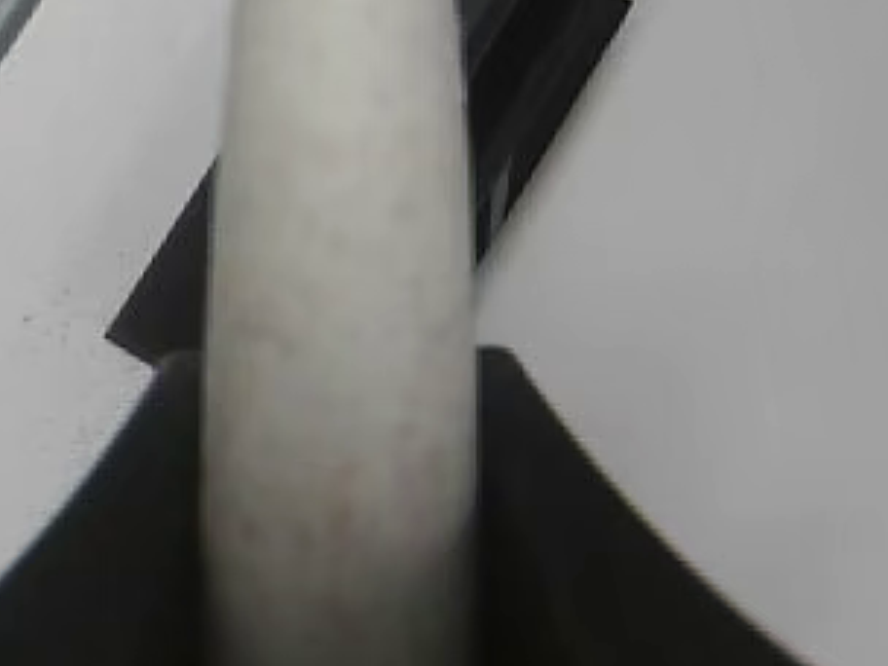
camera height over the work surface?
The camera is at 397 millimetres.
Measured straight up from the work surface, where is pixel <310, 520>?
It's 313 millimetres up.
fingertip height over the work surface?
The tips are 276 millimetres up.
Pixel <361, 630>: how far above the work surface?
It's 313 millimetres up.
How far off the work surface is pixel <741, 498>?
Its height is 0 millimetres.
